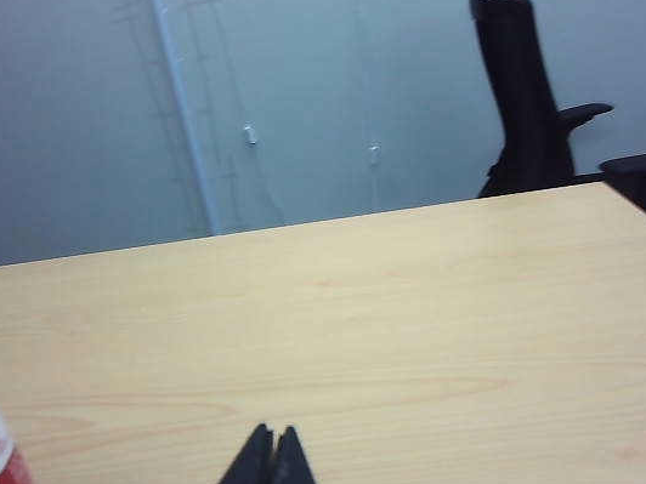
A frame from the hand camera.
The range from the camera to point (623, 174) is 1172 mm.
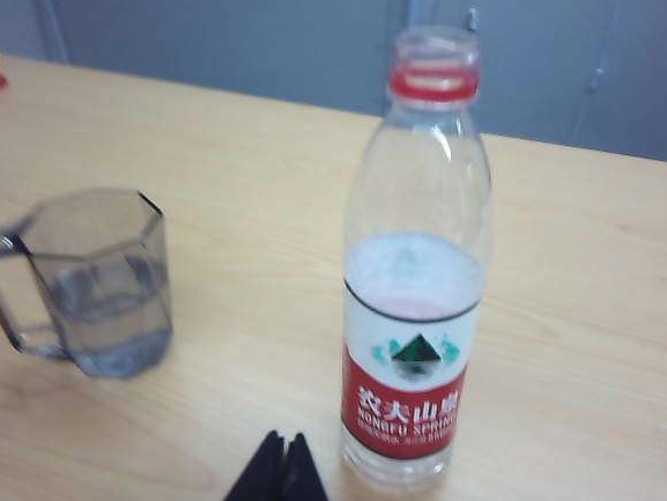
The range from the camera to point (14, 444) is 306 mm.
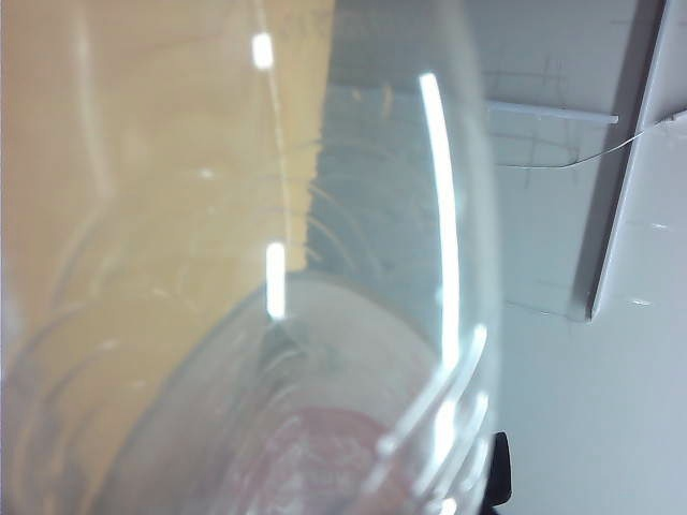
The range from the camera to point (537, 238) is 1581 mm.
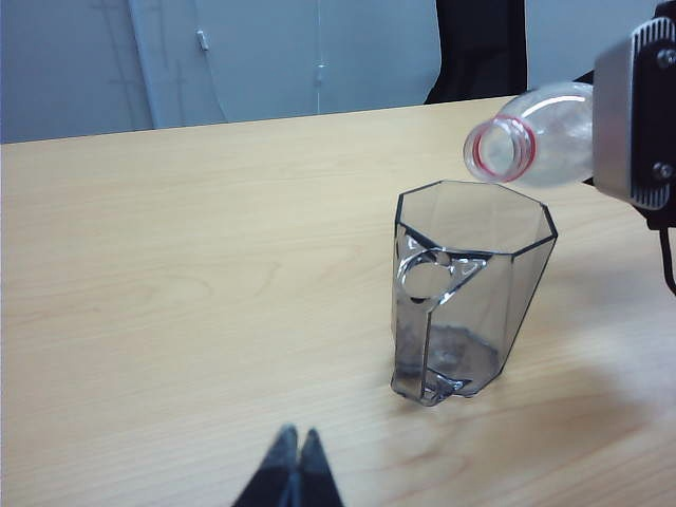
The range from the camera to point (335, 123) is 684 mm.
